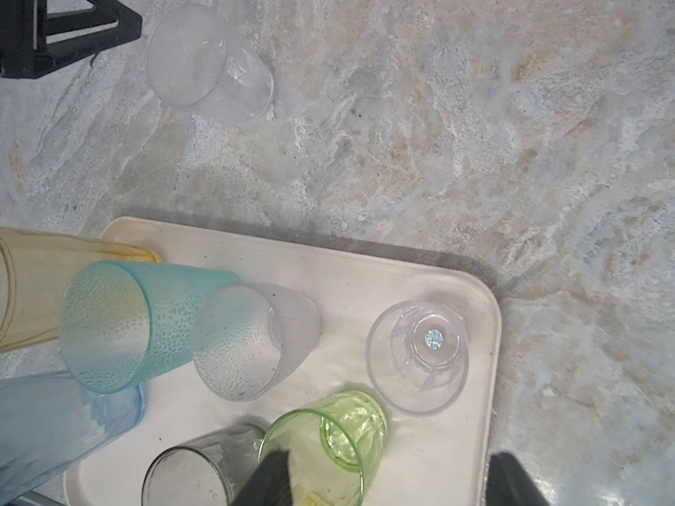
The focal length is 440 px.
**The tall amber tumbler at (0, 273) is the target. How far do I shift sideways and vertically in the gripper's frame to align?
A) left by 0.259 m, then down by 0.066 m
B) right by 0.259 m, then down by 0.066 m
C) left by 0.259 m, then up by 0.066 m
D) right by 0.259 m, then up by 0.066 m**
A) left by 0.259 m, then down by 0.066 m

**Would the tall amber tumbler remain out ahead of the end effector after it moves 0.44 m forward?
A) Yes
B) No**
B) No

